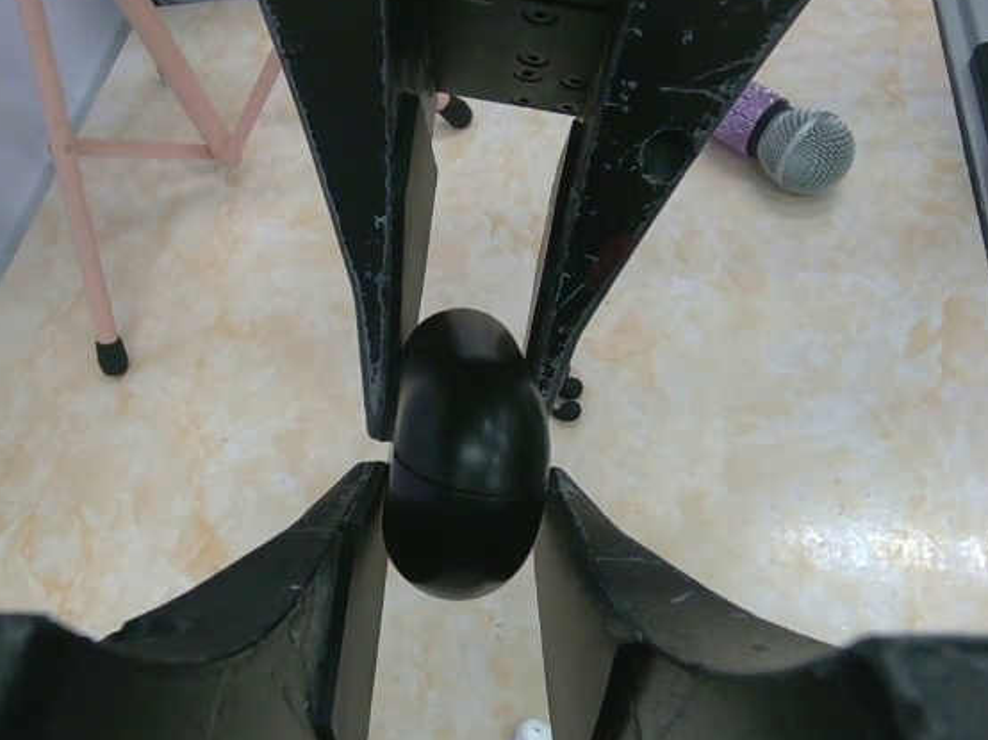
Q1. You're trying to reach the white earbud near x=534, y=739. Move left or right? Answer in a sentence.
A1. The white earbud near x=534, y=739 is positioned to the gripper's right.

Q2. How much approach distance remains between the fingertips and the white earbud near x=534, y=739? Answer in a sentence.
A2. The along-axis distance from the fingertips to the white earbud near x=534, y=739 works out to 1.1 inches.

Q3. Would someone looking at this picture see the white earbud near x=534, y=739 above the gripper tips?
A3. No.

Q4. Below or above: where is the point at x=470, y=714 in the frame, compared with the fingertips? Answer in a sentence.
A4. The point at x=470, y=714 appears below the fingertips in the frame.

